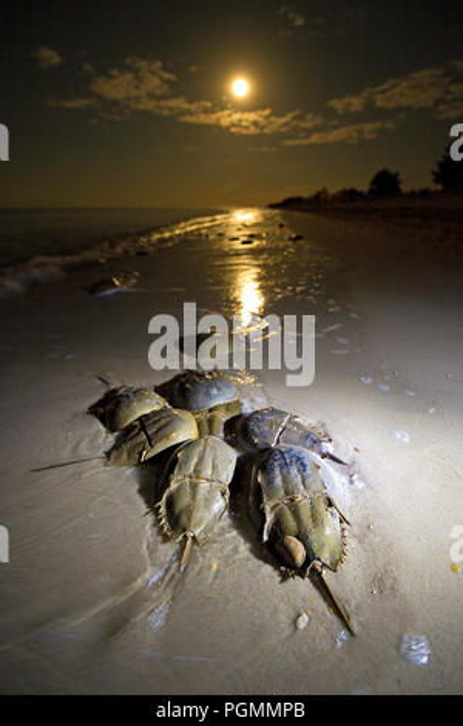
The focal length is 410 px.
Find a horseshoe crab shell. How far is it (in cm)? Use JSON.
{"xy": [297, 510], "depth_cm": 71.6}
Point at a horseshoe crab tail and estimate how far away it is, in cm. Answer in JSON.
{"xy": [70, 464], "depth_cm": 98.7}
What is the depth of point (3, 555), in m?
0.788
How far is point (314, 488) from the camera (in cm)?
74.5
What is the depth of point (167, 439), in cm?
91.5
